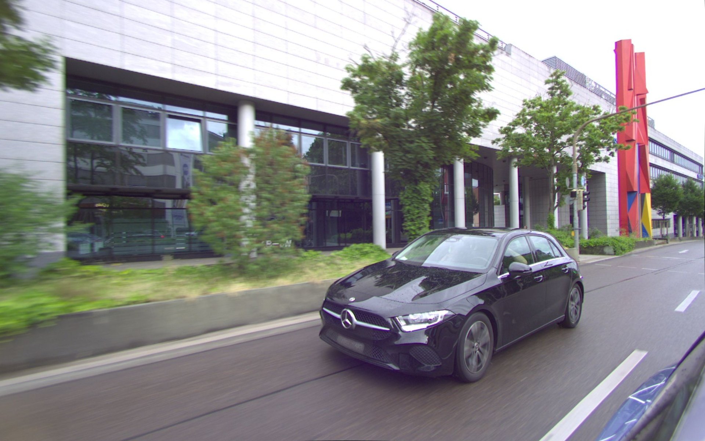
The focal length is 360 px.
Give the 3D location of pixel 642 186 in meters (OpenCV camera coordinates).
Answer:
(25.51, -2.50, 31.55)

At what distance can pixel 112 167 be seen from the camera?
12.7 meters

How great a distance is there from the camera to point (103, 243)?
14.4m

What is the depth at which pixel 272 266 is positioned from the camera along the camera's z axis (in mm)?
8470

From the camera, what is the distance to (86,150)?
12237 millimetres

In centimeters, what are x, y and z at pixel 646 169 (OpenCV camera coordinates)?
(2585, -388, 3154)

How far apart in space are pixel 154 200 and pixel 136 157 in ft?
9.50

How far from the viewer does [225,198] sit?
6.81 meters

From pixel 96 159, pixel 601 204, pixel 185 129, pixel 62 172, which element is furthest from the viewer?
pixel 601 204

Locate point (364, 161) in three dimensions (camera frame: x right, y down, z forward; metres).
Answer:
(1.09, -3.39, 23.30)

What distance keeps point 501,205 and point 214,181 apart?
172 feet

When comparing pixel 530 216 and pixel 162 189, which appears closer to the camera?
pixel 162 189

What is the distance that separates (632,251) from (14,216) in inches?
902

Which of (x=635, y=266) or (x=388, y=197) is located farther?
(x=388, y=197)

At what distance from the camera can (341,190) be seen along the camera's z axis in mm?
18917

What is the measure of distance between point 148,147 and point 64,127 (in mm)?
2594

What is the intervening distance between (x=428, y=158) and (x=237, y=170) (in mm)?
7385

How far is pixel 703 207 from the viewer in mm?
49093

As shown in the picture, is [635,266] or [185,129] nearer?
[635,266]

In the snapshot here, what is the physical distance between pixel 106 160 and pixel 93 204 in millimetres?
2754

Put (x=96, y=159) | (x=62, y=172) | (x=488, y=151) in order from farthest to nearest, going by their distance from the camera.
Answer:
(x=488, y=151), (x=96, y=159), (x=62, y=172)

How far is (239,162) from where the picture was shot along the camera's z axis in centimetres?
789

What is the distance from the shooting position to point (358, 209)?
2265 cm
